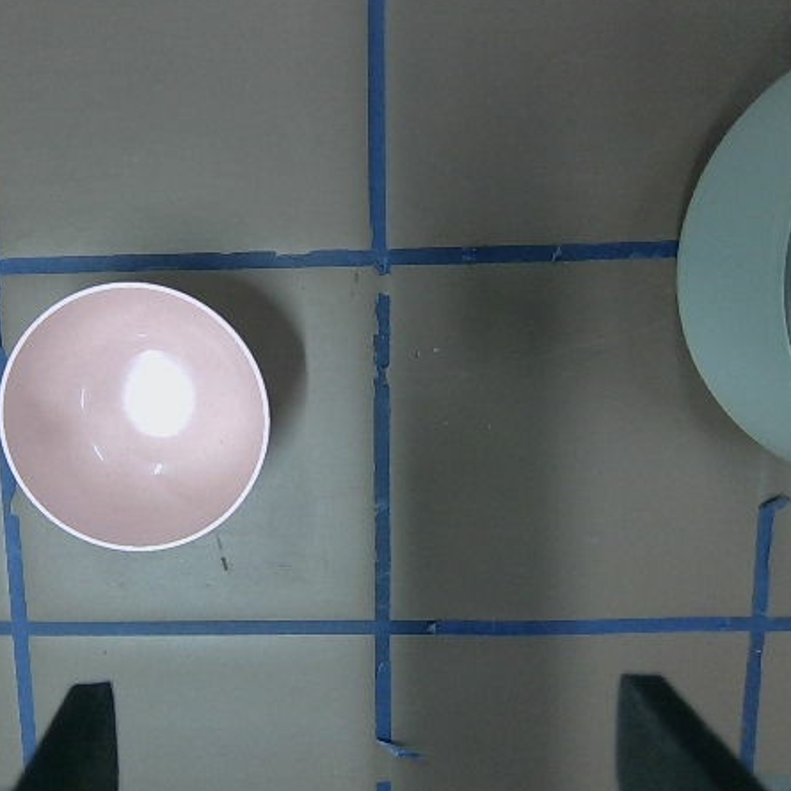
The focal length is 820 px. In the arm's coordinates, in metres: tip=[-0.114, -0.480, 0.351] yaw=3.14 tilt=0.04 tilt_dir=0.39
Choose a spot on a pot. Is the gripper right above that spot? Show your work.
Pot: pixel (772, 315)
Going straight down, the gripper lands at: (340, 425)
Gap right in the picture ≈ 0.198 m
Gap up in the picture ≈ 0.065 m
Picture right, in the arm's axes = (cos(yaw), sin(yaw)) = (cos(3.14), sin(3.14)) = (-1.000, 0.002)
Picture up, in the arm's axes = (-sin(yaw), cos(yaw)) = (-0.002, -1.000)
Move = gap right · picture right + gap up · picture up = 0.198 · (-1.000, 0.002) + 0.065 · (-0.002, -1.000) = (-0.198, -0.065) m
New position = tip + move = (-0.114, -0.480) + (-0.198, -0.065) = (-0.312, -0.545) m
Distance to move = √((-0.198)² + (-0.065)²) = 0.208 m
Lined up (within 0.02 m)? 0.208 ≥ 0.02, so no
